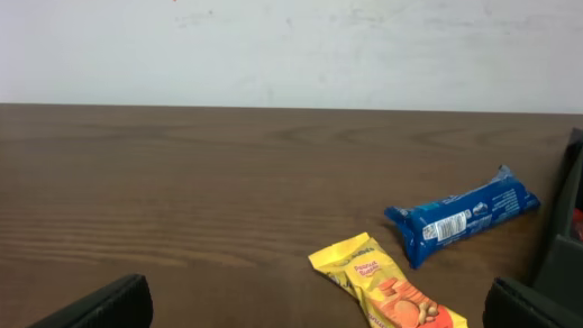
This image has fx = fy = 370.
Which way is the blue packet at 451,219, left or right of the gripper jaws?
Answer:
right
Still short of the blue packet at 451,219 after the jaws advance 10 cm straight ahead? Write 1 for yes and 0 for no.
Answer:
1
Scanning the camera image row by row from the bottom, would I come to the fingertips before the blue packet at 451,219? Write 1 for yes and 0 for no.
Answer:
1
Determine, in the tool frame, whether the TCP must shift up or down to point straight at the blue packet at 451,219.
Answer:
down
